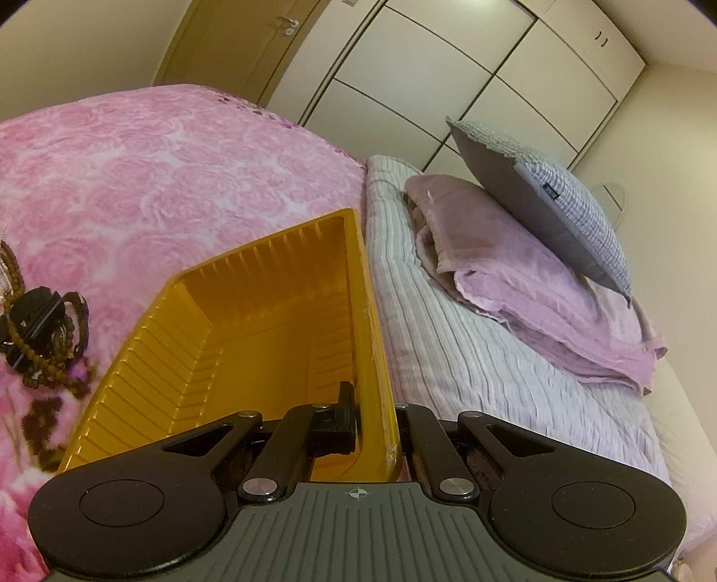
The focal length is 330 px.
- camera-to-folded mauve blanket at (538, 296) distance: 476 millimetres
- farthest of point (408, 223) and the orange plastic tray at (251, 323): Point (408, 223)
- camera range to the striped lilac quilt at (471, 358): 345 millimetres
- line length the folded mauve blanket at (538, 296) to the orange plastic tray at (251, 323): 425 millimetres
